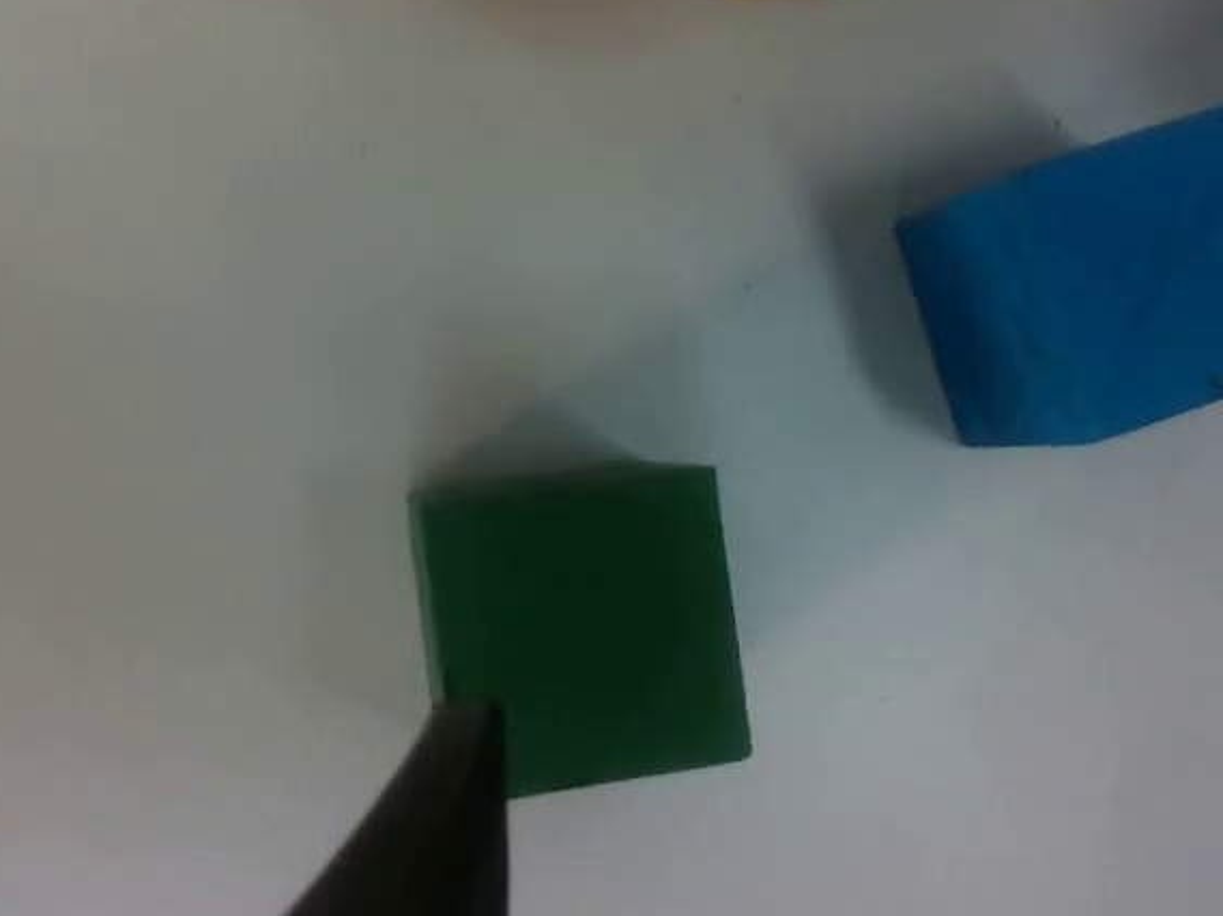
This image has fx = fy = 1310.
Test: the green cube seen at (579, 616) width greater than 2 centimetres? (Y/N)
Y

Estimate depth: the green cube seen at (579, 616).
around 21.5 centimetres

